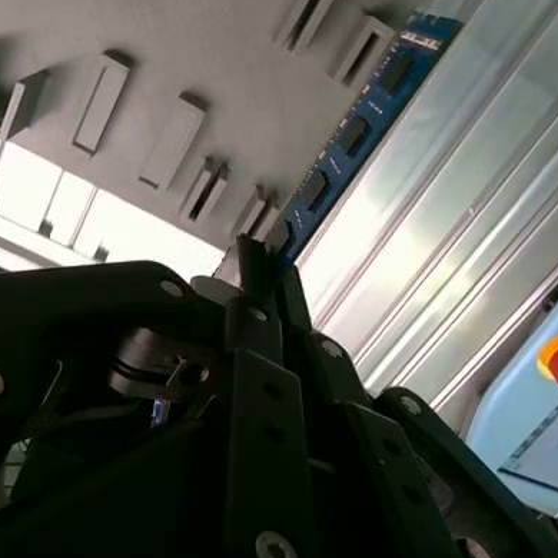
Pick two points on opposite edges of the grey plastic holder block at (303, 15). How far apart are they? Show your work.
Real span: about 1.8 cm
Edges: (288, 7), (319, 24)
Span in the image = sqrt((319 - 288)^2 + (24 - 7)^2) = 35 px
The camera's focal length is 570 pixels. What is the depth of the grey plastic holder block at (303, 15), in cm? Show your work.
Depth = focal length * real span / span in the image = 570 * 1.8 / 35 = 29.3 cm
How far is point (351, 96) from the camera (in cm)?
32.3
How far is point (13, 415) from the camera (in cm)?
7.1
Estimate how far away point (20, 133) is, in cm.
33.8
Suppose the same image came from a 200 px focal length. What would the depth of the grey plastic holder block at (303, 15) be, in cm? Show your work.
Depth = focal length * real span / span in the image = 200 * 1.8 / 35 = 10.3 cm
